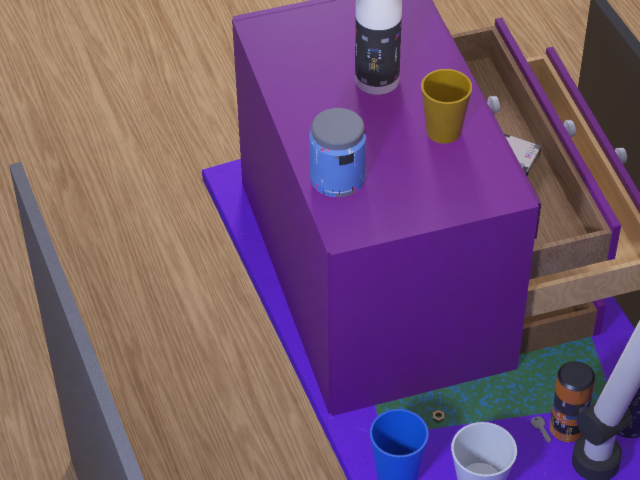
> Depth reading at the cup at column 445, row 104?
Maybe 7.5 ft.
> I want to know how far the can at column 570, row 399 is from the camera.
It's 7.8 ft away.
> The jar at column 337, row 152: more than 20 ft from the lens or not? Return a boolean.
False
